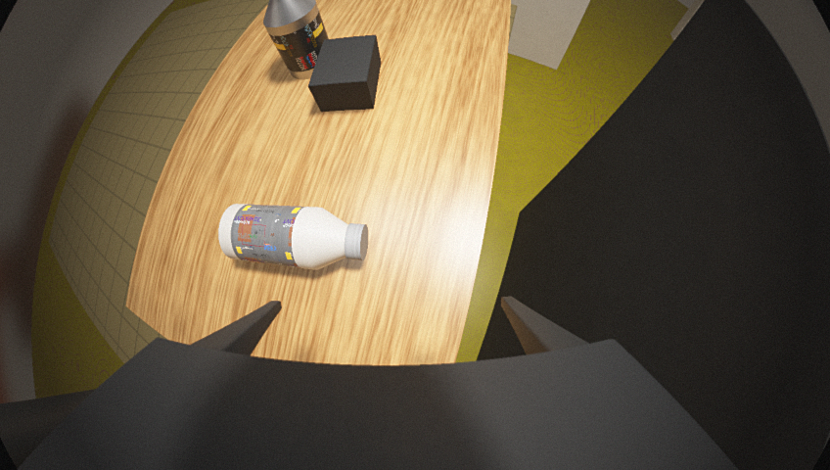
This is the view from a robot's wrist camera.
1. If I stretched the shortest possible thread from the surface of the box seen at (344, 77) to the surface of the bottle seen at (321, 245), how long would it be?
124 millimetres
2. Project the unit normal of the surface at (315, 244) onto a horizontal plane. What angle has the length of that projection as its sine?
35°
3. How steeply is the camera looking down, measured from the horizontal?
77°
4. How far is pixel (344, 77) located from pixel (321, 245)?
168 millimetres
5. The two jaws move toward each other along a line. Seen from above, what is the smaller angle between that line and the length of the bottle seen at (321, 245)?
6°
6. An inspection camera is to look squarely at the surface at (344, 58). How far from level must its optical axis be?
90°
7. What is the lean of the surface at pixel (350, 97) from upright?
0°
